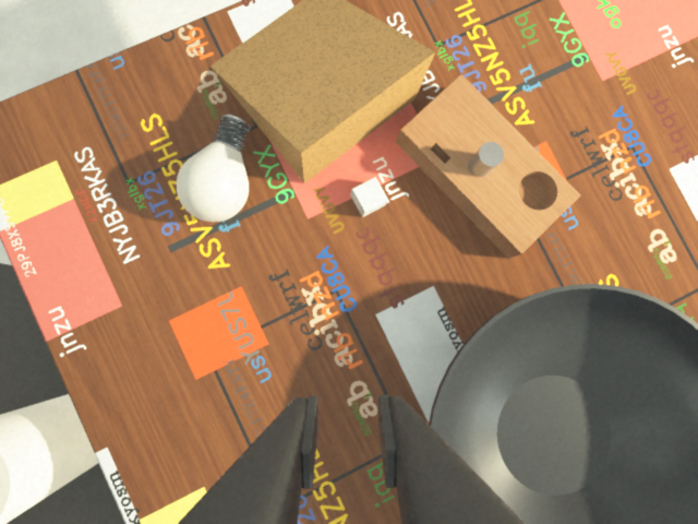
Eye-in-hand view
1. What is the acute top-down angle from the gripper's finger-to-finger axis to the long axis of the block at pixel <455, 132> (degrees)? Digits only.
47
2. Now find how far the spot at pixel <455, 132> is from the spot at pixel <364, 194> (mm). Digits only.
95
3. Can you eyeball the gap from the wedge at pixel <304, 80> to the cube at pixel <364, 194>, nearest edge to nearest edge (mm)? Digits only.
34
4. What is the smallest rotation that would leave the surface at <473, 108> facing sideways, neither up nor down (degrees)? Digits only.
90
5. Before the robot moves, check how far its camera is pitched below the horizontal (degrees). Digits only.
83
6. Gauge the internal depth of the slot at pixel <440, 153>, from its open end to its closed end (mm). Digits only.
13
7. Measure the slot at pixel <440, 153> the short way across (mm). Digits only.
8
